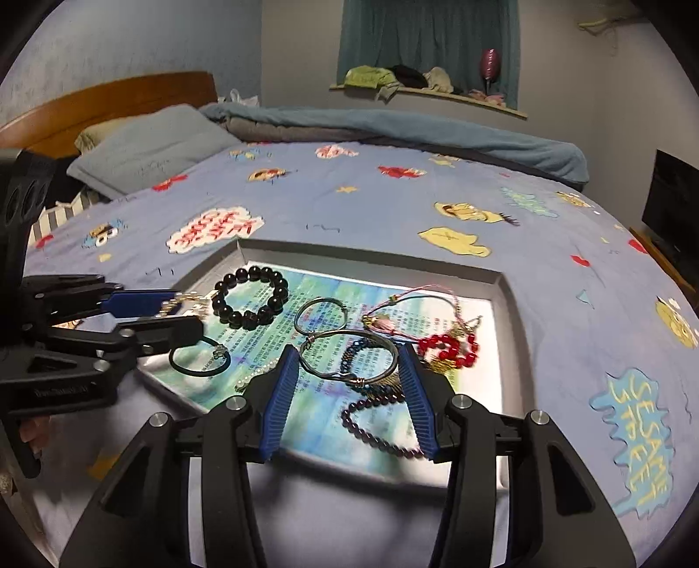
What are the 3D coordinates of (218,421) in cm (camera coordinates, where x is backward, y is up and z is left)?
(-6.4, -3.9, 3.7)

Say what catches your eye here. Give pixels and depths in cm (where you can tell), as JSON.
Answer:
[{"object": "pillow", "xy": [153, 149], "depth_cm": 68.4}, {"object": "black hair tie", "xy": [199, 356]}, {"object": "silver wire bangle", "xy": [350, 354]}]

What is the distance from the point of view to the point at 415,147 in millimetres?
942

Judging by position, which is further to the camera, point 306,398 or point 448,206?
point 448,206

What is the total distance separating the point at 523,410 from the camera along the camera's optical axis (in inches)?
4.88

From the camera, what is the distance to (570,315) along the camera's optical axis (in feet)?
0.714

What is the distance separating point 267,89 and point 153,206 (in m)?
2.143

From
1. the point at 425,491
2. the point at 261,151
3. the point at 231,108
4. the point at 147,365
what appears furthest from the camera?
the point at 231,108

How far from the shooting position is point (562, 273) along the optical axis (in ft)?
0.928

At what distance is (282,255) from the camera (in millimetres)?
290

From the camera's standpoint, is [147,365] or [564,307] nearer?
[147,365]

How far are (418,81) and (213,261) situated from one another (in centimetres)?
229.5

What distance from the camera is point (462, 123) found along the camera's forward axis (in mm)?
886

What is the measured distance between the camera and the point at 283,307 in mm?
246

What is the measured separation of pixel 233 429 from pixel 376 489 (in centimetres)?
9.7

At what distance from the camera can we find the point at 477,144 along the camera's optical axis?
0.849 meters

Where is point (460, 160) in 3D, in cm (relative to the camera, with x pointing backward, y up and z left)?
(-86.1, 47.0, -42.7)

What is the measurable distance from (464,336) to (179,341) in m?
0.206
